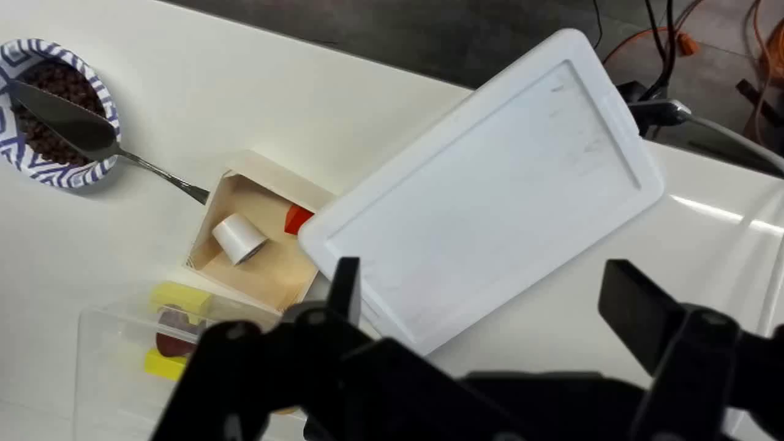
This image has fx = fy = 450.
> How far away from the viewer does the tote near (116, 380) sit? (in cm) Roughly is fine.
About 59 cm
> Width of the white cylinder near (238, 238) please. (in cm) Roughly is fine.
About 4 cm
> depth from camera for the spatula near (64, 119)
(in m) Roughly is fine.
About 0.46 m
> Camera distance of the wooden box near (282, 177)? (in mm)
About 479 mm
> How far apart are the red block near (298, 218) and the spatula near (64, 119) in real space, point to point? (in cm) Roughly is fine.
About 25 cm
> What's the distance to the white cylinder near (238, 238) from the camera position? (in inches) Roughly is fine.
About 19 in
